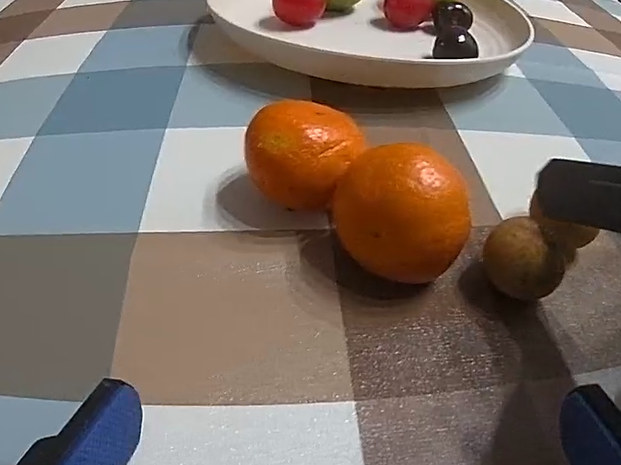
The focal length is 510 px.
If the brown round fruit at (522, 262) and the orange at (403, 200) traded places, would the orange at (403, 200) end up to the right or left of the brown round fruit at (522, 262)?
Right

Seen from the camera, is the motion right or left when the hand shifts sideways from where the brown round fruit at (522, 262) is to where the orange at (403, 200) is?
Left

